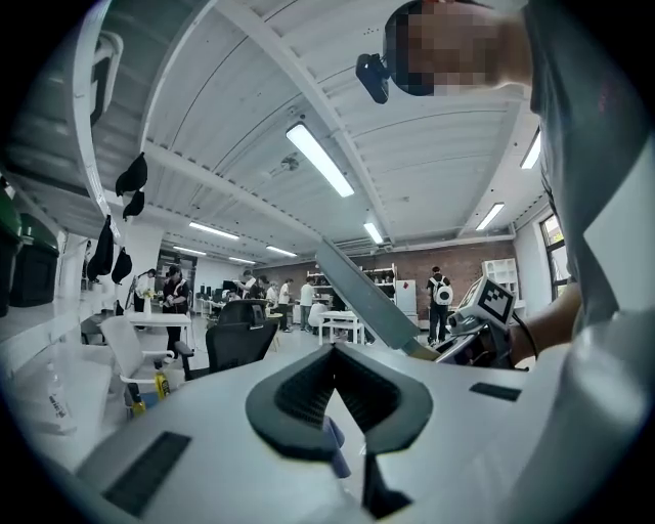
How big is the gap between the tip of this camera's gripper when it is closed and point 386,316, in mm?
79

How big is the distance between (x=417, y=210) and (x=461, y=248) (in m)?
2.235

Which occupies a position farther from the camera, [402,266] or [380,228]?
[402,266]

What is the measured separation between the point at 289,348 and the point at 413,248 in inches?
160.82

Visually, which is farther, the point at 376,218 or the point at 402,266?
the point at 402,266

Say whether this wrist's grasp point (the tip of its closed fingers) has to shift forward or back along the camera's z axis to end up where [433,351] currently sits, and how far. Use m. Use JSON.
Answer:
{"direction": "forward", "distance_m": 0.068}

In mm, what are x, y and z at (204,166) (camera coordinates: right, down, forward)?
(-1823, -1420, 1683)

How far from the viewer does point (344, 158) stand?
5.941ft

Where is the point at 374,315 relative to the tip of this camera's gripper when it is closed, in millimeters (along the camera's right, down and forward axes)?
(44, 8, 62)

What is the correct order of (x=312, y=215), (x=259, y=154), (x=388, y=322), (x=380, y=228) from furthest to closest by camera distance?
1. (x=380, y=228)
2. (x=312, y=215)
3. (x=259, y=154)
4. (x=388, y=322)

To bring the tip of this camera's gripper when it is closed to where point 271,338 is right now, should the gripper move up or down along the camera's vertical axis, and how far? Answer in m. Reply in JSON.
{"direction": "down", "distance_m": 0.496}

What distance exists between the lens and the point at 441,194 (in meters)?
2.329

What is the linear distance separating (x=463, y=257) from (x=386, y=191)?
3258 millimetres

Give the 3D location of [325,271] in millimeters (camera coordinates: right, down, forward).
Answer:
(-4, 12, 224)

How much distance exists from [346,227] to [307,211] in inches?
44.96

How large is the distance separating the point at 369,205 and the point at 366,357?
309.9 cm

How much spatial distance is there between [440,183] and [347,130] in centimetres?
176.3

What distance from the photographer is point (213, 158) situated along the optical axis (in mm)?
1590

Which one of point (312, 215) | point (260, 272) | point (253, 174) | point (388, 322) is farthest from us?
point (260, 272)

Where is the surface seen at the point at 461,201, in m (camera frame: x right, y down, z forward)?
(2.594, -1.224, 2.388)

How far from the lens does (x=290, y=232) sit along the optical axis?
3986mm

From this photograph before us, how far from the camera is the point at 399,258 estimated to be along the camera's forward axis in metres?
4.277

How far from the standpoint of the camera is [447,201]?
8.066ft

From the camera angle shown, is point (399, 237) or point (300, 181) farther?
point (399, 237)

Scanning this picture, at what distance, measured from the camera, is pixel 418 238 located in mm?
4111

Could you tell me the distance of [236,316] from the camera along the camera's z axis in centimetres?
77.2

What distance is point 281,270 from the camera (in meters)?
4.762
